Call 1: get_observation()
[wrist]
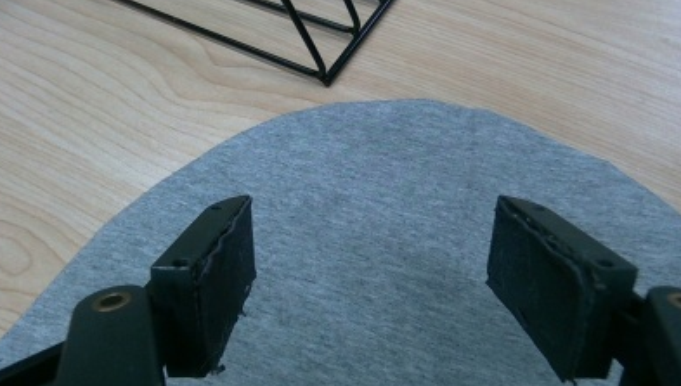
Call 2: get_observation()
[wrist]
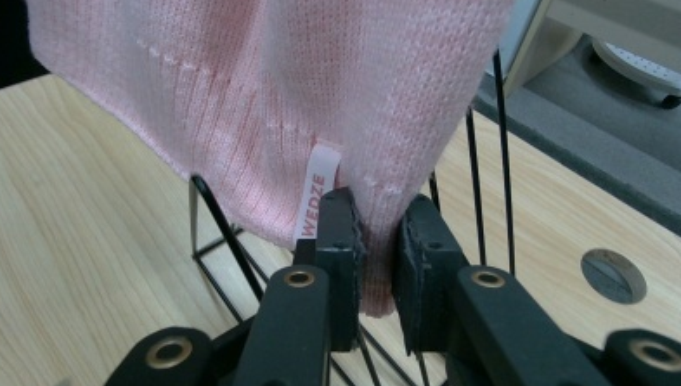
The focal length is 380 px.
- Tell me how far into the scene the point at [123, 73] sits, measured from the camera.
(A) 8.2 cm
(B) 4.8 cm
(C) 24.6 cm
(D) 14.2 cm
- D
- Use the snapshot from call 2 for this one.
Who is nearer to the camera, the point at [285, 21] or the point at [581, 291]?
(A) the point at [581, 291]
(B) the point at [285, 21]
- B
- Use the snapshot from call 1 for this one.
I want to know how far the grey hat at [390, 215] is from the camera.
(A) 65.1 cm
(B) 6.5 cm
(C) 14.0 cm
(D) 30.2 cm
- C
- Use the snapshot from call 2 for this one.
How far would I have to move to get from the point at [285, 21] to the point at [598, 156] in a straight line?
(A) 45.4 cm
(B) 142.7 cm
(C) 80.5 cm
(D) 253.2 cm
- B
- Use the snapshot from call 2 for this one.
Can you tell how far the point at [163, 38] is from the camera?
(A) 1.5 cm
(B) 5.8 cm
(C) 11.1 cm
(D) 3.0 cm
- C
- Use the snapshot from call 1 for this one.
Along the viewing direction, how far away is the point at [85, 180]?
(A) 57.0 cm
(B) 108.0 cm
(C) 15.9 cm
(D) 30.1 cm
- C
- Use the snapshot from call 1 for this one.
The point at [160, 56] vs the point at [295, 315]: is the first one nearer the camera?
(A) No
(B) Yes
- A
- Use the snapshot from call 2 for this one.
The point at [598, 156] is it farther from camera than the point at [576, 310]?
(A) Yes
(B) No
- A
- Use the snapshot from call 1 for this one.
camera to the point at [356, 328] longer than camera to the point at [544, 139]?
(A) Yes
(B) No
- B
